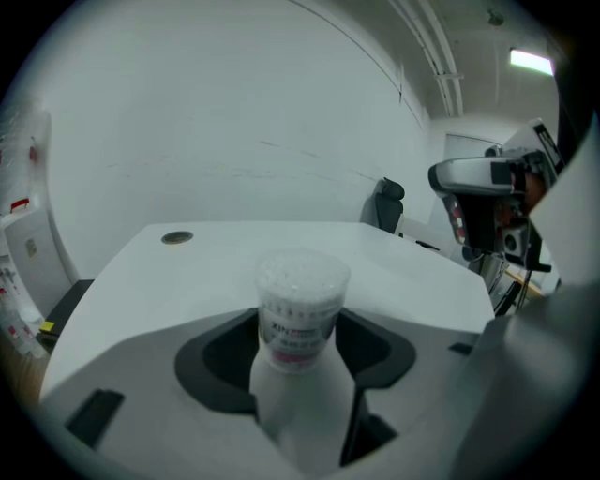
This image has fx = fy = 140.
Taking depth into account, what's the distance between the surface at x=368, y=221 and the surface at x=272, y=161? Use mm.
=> Approximately 1014 mm.
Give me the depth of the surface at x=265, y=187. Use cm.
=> It's 64.4 cm away.
